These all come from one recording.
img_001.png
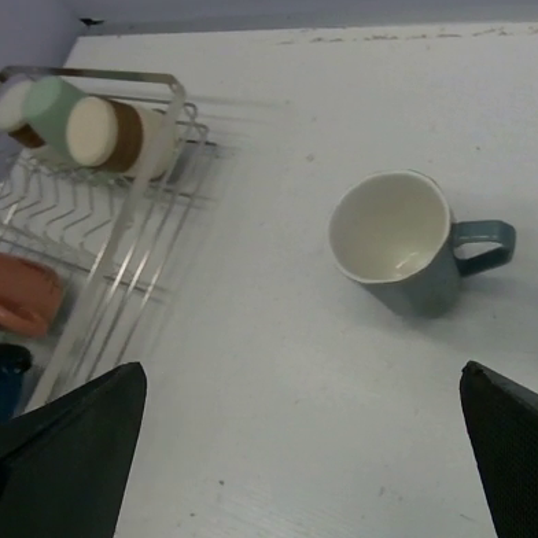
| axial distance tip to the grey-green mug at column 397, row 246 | 18.4 centimeters. |
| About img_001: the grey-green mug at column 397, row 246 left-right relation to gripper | Right. |
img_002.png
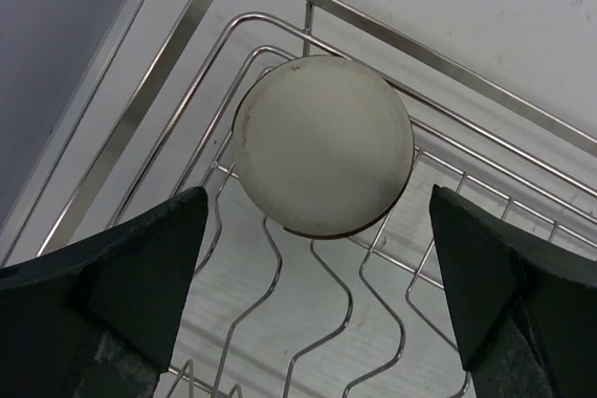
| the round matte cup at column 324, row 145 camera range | 14.1 centimeters. |
